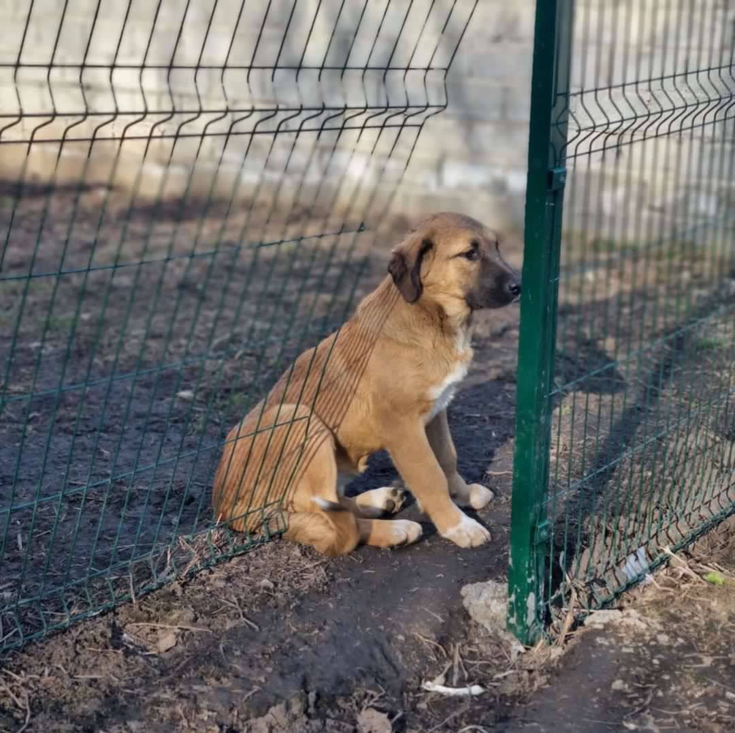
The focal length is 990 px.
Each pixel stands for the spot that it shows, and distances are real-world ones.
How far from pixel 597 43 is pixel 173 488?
4207 mm

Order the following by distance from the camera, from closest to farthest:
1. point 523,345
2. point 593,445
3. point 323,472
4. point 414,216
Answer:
point 523,345 → point 323,472 → point 593,445 → point 414,216

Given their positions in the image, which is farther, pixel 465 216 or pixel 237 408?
pixel 237 408

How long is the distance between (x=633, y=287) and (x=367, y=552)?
11.0ft

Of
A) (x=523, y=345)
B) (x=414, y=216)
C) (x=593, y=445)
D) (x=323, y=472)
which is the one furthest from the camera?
(x=414, y=216)

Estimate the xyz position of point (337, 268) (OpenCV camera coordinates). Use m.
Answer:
(-0.28, -0.91, 9.23)

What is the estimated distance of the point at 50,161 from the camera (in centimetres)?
1145

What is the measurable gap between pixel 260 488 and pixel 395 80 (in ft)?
20.7

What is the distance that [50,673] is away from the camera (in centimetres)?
338

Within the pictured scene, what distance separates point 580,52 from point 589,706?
6566 mm

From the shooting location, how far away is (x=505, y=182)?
381 inches

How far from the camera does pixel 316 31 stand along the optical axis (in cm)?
983

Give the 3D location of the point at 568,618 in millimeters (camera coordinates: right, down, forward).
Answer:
(744, 930, 3658)

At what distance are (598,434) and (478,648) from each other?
1415 millimetres

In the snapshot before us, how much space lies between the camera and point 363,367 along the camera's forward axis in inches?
167

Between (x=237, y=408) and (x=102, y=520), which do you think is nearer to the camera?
(x=102, y=520)

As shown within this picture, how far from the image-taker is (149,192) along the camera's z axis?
37.5 feet

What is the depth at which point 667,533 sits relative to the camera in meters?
4.29

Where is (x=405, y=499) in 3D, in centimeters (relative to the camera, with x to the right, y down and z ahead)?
(18, 64, 473)

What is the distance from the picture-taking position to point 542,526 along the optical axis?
3.47 meters

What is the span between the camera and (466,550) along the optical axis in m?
4.24

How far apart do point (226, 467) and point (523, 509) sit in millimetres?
1351

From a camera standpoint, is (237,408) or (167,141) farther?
(167,141)
